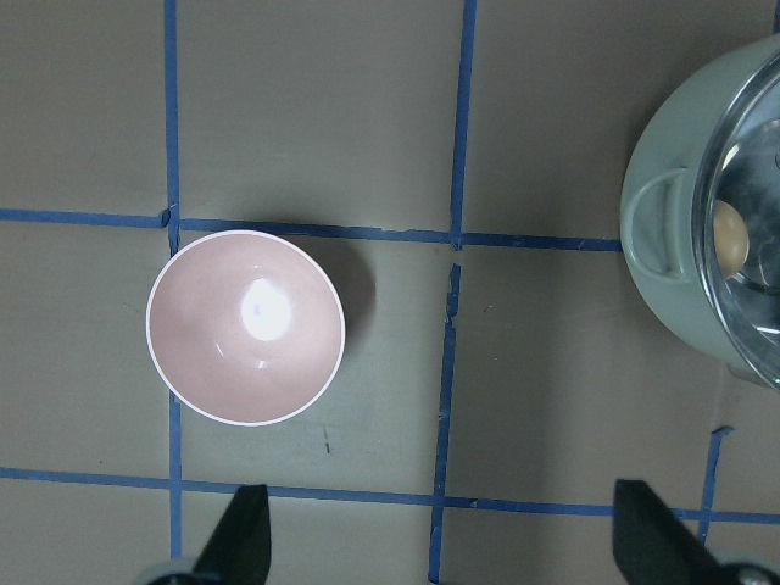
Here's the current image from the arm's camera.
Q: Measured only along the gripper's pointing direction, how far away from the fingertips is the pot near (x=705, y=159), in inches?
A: ~7.4 in
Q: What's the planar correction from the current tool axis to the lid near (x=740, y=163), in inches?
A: right by 9.7 in, up by 4.9 in
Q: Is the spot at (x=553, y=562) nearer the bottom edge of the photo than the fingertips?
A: yes
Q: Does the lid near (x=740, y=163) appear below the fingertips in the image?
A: no
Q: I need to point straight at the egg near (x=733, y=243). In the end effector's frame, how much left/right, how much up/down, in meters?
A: right by 0.220 m, up by 0.067 m
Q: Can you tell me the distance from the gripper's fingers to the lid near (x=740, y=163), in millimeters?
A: ~393 mm
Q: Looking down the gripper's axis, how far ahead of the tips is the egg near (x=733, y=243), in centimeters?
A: ~24.0 cm
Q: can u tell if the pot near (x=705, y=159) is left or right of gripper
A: right
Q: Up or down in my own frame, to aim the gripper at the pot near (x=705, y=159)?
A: up
